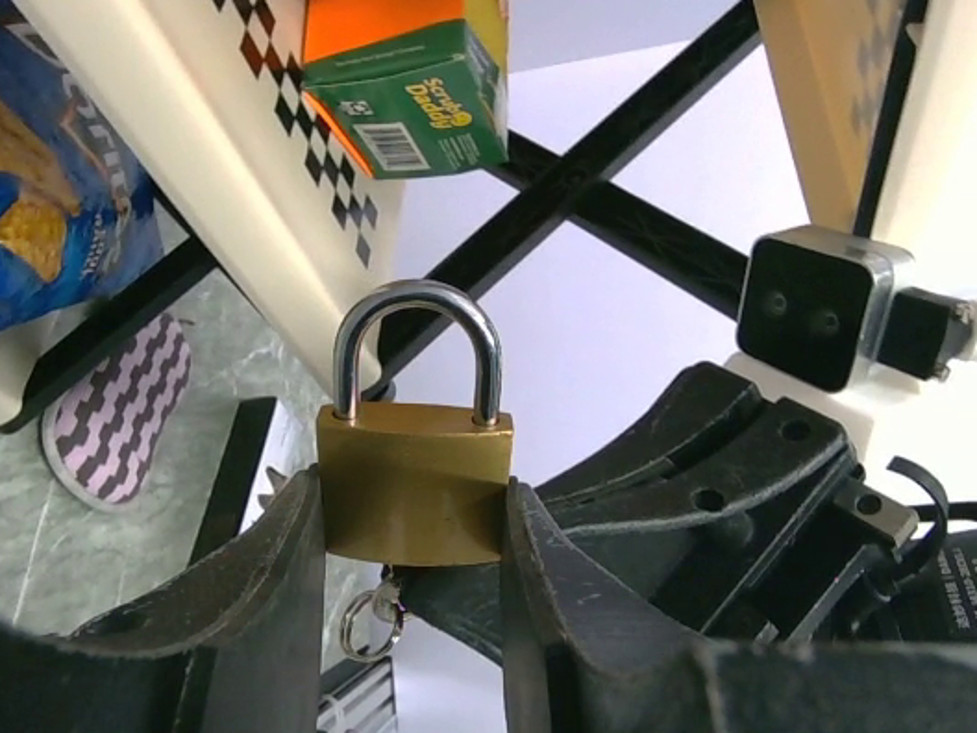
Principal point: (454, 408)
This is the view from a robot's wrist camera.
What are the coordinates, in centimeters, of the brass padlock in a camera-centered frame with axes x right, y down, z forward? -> (-0.8, 1.2, 13.4)
